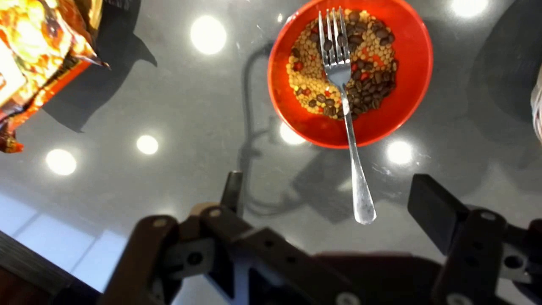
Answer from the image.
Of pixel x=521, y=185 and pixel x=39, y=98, pixel x=39, y=98 is higher.
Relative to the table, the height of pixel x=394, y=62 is 1.7 cm.
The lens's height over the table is 32.4 cm.
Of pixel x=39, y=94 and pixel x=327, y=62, pixel x=327, y=62 is lower.
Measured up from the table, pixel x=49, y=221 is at 0.0 cm.
